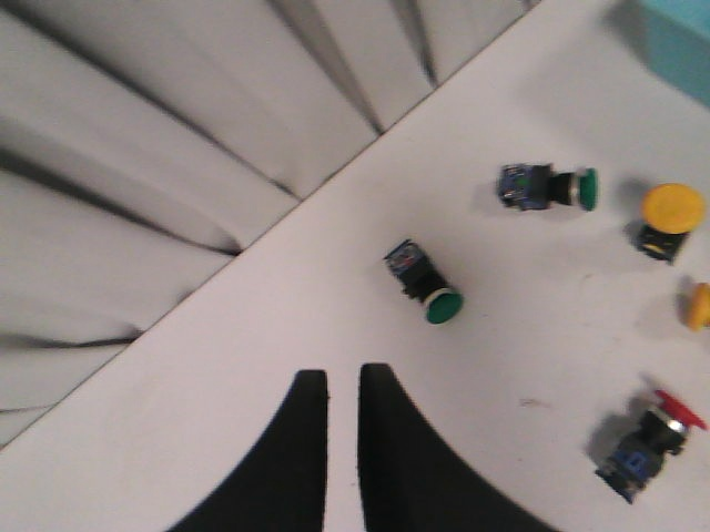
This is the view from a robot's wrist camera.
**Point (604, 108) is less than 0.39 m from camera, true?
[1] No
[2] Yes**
1

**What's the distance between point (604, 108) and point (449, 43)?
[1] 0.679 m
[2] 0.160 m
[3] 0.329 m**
2

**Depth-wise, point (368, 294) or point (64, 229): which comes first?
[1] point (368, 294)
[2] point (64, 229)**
2

